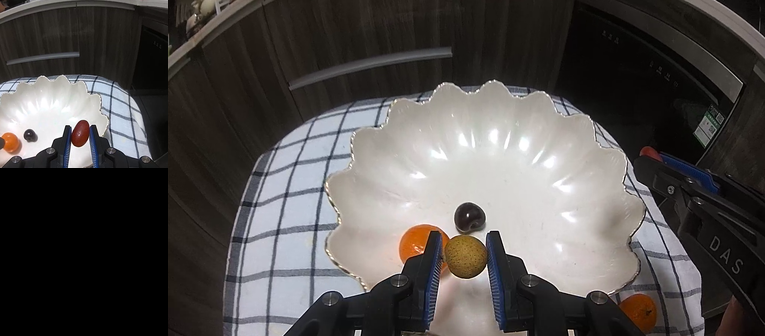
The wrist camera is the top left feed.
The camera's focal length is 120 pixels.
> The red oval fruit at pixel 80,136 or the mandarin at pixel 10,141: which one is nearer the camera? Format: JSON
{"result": "red oval fruit"}
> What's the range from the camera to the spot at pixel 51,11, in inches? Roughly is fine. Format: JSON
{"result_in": 23}
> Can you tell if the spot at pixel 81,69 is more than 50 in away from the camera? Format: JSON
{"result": false}
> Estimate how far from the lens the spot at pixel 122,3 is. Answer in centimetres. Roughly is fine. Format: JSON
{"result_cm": 55}
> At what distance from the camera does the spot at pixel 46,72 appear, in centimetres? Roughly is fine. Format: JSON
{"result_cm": 84}
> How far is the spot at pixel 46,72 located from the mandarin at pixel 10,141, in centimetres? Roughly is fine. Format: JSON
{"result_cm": 71}
